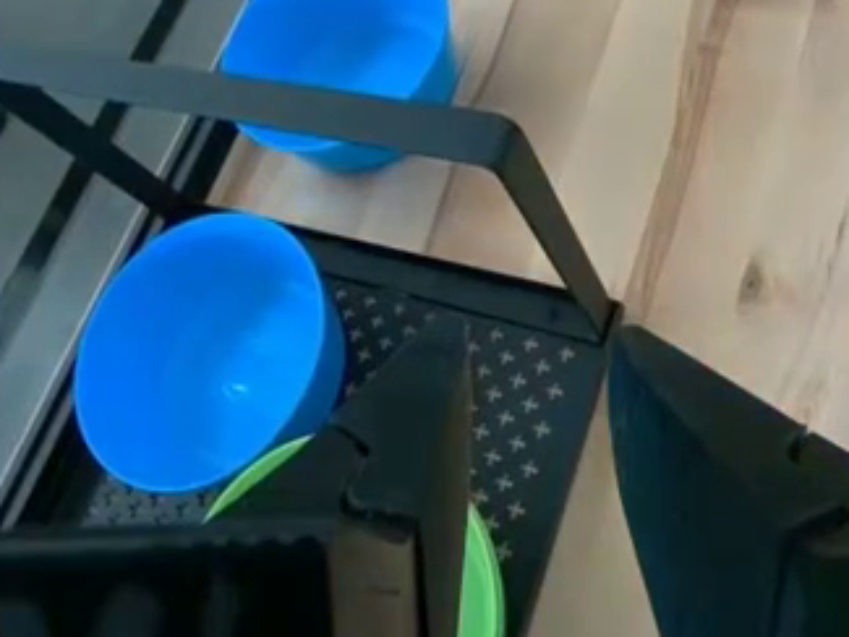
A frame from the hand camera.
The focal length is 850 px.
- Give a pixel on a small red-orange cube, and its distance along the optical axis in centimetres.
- I don't see a small red-orange cube.
